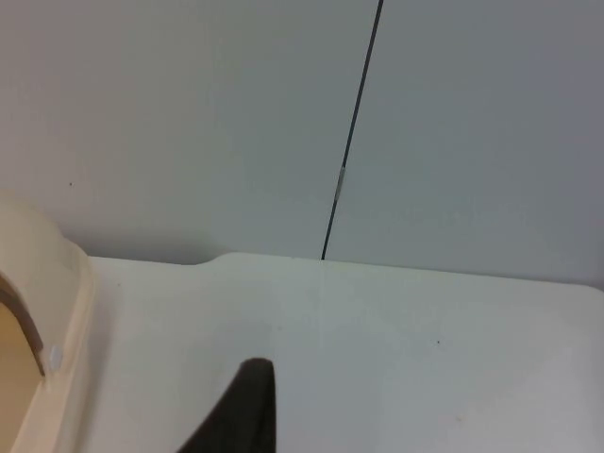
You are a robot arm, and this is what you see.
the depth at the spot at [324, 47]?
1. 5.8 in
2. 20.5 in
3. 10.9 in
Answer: 2. 20.5 in
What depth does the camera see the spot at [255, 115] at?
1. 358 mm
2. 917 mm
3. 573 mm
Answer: 3. 573 mm
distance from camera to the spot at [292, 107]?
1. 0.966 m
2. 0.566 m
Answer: 2. 0.566 m
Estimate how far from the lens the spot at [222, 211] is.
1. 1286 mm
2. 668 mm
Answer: 2. 668 mm
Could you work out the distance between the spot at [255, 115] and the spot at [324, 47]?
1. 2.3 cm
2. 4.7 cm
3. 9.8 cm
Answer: 3. 9.8 cm
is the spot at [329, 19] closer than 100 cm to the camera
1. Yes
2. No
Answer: 1. Yes
